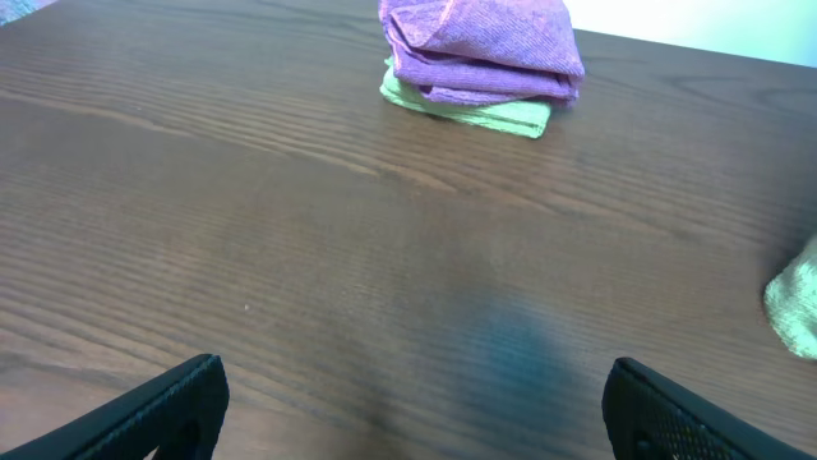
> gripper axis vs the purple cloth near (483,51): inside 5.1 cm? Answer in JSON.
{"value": false}
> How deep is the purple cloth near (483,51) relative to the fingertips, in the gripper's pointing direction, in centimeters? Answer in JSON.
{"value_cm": 26.1}
